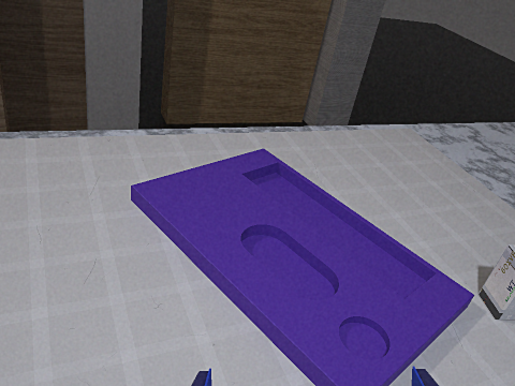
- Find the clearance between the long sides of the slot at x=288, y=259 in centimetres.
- 3.5 cm
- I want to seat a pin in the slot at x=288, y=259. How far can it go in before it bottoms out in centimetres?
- 0.9 cm
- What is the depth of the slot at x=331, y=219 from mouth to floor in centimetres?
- 1.0 cm
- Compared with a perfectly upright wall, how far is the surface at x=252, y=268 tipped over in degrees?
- 90 deg
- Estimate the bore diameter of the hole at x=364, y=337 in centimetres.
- 2.9 cm
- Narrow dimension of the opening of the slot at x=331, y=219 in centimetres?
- 4.1 cm
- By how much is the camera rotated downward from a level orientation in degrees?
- 34 deg
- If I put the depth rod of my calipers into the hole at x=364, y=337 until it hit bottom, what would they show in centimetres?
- 0.5 cm
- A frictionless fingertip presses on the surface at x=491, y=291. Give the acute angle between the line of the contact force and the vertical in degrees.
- 90 deg
